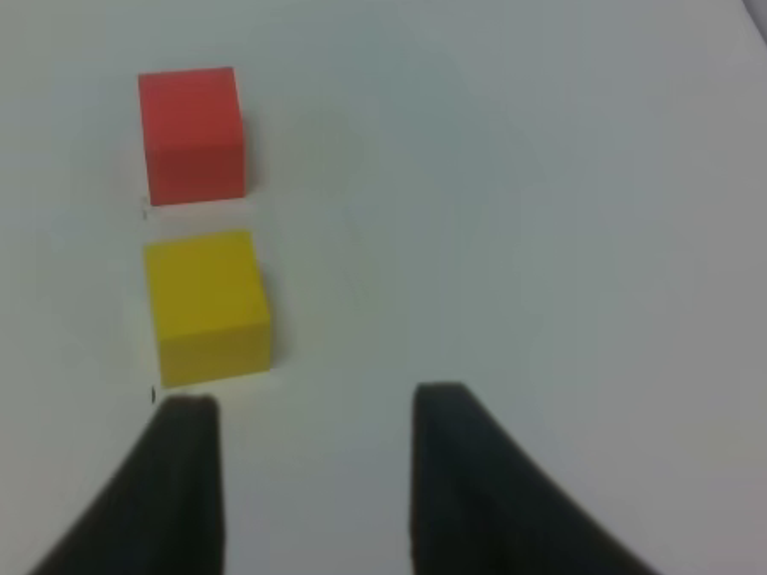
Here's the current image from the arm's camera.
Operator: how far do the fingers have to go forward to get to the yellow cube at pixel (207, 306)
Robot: ~8.8 inches
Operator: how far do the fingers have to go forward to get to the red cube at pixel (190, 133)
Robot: ~11.5 inches
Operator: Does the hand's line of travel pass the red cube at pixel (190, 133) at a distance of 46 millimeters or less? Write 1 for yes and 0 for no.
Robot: 0
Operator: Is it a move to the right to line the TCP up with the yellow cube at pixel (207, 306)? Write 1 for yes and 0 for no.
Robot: 0
